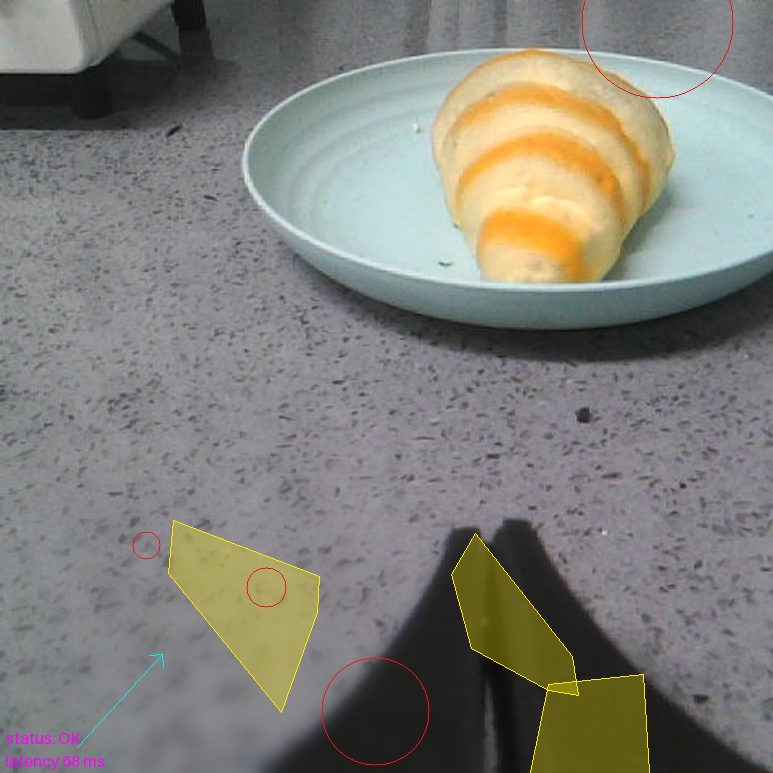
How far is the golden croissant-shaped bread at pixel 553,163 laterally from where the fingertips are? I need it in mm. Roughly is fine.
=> 18 millimeters right.
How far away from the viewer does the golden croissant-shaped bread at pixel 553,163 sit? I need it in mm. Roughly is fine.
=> 233 millimeters.
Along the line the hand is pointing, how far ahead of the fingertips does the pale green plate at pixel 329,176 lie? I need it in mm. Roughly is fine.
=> 209 millimeters.
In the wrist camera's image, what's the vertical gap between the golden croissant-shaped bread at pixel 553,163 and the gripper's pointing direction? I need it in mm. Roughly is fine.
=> 46 millimeters up.
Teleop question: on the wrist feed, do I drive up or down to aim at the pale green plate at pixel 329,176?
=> Up.
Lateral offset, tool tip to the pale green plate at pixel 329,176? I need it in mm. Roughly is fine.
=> 61 millimeters left.
